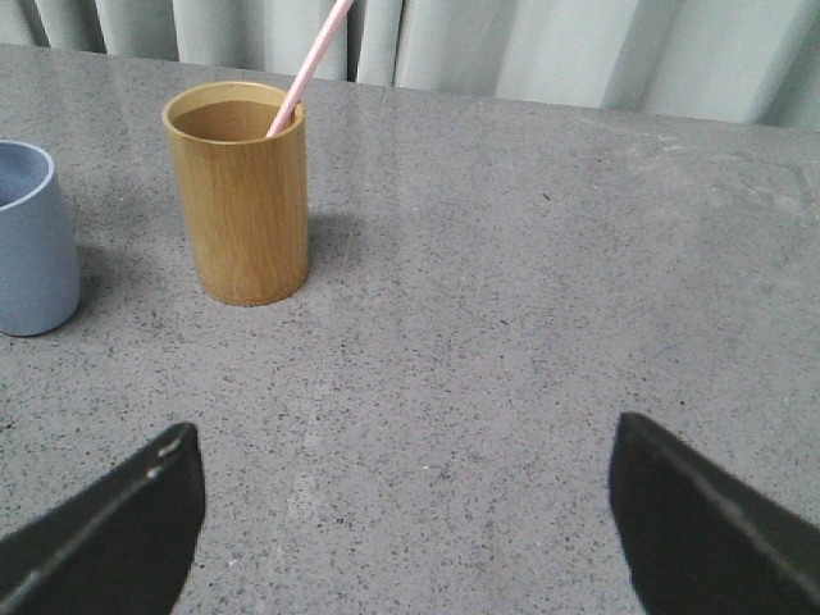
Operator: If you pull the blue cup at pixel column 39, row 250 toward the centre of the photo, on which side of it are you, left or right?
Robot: Right.
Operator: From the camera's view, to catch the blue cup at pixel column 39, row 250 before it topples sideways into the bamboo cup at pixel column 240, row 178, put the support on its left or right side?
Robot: Right.
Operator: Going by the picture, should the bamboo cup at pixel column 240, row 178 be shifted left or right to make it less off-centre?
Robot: Right.
